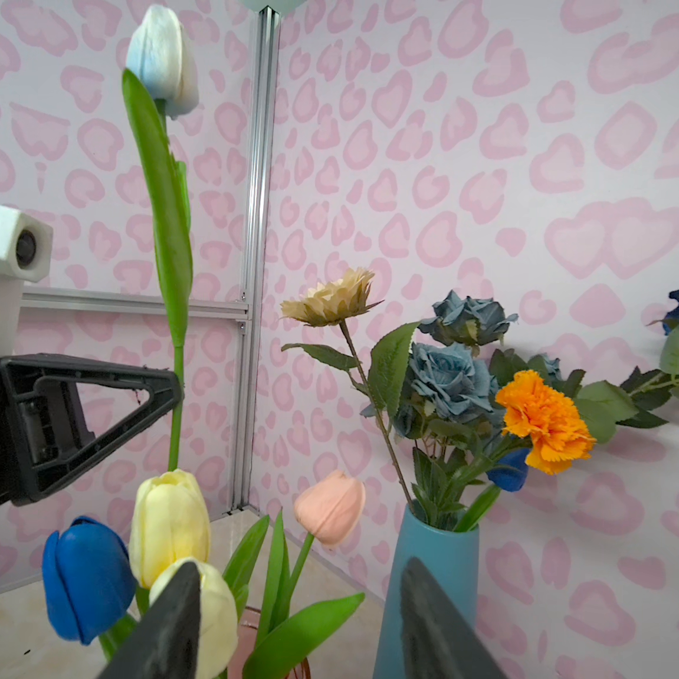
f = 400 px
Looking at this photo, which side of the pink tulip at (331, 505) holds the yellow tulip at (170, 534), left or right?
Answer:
Left.
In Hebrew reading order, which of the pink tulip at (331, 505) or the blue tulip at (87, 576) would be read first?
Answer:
The pink tulip.
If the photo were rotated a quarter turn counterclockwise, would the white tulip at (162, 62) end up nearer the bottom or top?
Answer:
Bottom.
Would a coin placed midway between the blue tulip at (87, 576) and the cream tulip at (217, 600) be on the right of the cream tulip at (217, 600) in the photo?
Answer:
No.
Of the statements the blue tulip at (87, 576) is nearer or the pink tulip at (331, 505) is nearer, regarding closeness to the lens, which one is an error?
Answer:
The pink tulip is nearer.
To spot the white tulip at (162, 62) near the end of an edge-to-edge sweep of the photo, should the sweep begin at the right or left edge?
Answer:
Right.
